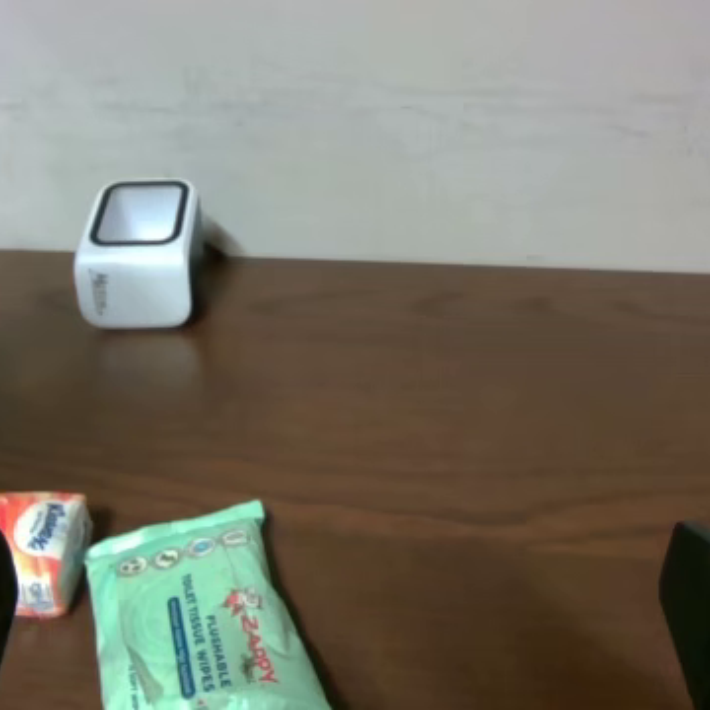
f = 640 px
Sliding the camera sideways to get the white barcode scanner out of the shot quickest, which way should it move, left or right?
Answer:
right
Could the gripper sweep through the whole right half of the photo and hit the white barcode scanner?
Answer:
no
